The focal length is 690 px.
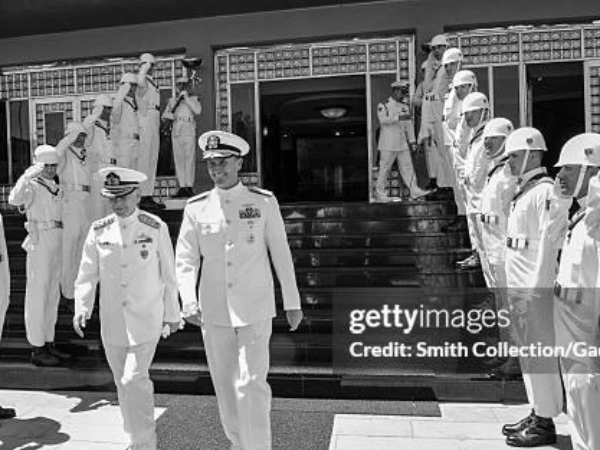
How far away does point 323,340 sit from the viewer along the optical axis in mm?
7535

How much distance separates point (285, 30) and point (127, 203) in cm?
952

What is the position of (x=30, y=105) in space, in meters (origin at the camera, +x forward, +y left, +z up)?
(15.23, 6.06, 2.69)

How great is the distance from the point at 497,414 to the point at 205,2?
9.69 m

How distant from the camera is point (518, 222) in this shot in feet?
17.7

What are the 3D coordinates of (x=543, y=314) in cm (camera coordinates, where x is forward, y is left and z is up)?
(538, -184, -68)

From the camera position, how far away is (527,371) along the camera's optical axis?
18.0 feet

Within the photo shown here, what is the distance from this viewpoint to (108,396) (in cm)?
679

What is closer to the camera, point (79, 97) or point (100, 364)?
point (100, 364)

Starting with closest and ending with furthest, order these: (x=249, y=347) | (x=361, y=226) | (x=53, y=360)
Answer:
1. (x=249, y=347)
2. (x=53, y=360)
3. (x=361, y=226)

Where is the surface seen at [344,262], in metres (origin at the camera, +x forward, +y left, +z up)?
(9.06, -0.58, -0.49)

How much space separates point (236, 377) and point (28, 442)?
7.02 feet

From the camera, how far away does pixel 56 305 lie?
749 cm

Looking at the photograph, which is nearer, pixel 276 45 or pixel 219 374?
pixel 219 374

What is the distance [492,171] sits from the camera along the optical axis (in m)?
6.43

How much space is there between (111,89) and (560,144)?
9.28m

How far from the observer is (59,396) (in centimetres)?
685

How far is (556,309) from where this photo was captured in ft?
14.7

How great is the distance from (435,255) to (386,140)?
12.8ft

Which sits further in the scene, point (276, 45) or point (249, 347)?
point (276, 45)

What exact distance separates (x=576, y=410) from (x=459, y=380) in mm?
2626

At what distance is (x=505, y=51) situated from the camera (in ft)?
44.1

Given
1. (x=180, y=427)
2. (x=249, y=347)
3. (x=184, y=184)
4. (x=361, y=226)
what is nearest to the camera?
(x=249, y=347)
